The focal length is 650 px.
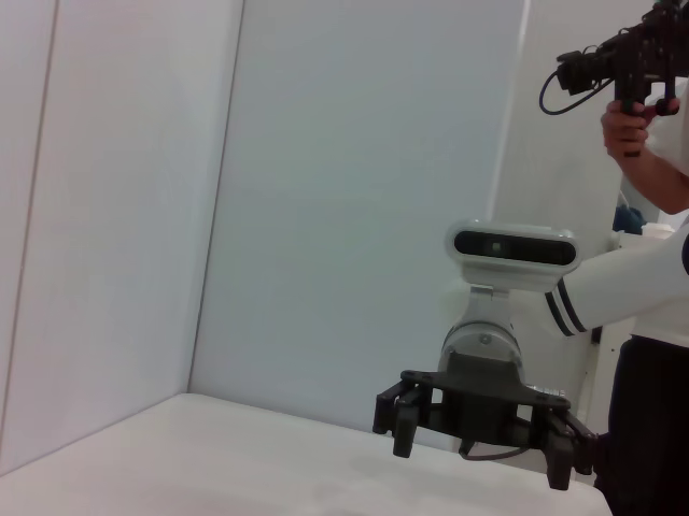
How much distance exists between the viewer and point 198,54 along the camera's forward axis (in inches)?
33.00

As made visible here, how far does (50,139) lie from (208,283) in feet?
1.351

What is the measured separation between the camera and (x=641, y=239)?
1.798m

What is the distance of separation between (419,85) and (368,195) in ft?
0.539

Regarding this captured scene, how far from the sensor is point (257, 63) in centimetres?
94.1

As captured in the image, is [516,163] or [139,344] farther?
[516,163]

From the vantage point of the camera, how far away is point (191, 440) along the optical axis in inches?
31.12

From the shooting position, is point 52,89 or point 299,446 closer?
point 52,89

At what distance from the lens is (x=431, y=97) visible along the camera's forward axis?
35.41 inches

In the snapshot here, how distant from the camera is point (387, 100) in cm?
91.0

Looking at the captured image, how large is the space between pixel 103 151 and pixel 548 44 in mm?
1560

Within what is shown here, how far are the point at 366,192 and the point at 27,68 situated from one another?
1.578 feet

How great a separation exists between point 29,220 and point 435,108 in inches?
21.35

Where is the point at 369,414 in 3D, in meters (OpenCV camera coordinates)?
(0.046, 0.219, 0.935)

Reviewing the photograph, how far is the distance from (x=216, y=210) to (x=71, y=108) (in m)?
0.363

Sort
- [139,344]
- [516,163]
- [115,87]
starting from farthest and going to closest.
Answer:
[516,163] → [139,344] → [115,87]

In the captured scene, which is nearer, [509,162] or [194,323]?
[194,323]

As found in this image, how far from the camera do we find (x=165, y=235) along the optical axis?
2.731ft

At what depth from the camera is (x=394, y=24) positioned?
2.966 ft

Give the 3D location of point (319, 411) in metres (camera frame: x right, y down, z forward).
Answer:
(-0.026, 0.218, 0.950)

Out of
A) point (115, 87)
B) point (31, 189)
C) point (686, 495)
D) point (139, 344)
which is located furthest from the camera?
point (686, 495)

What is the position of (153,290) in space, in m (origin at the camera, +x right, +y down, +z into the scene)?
(-0.232, 0.038, 0.830)

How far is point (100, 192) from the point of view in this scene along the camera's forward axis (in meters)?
0.680
